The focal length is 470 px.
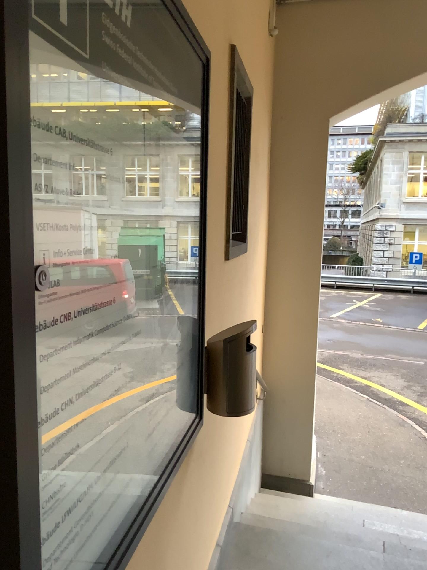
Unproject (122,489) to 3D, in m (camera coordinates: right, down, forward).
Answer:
(-0.17, 0.41, 0.91)

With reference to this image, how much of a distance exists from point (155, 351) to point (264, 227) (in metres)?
3.08

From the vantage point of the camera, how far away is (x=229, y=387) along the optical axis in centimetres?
164

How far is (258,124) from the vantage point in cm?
289

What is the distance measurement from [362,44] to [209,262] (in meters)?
2.86

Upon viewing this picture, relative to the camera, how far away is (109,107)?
0.79 metres

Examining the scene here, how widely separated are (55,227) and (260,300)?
2748mm

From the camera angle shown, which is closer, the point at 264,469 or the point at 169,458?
the point at 169,458

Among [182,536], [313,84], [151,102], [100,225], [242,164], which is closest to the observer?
[100,225]

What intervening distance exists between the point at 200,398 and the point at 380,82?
3170 mm

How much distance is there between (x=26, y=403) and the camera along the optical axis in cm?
52

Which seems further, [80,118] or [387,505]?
[387,505]

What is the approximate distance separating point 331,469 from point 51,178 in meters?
4.74

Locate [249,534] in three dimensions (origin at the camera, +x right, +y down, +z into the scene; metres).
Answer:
(0.18, 1.29, 2.38)

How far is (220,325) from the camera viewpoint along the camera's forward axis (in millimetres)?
2049

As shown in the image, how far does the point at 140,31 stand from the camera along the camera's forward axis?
37.7 inches

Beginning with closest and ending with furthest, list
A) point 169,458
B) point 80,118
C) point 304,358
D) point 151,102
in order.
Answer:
point 80,118 → point 151,102 → point 169,458 → point 304,358

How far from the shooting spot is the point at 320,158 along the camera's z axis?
3.91 m

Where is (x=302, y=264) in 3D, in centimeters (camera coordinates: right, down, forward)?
(77, -12, 401)

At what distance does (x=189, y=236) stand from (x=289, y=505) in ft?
8.74

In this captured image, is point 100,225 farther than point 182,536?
No

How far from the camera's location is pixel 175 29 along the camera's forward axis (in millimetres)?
1109

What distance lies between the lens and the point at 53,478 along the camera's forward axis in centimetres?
65
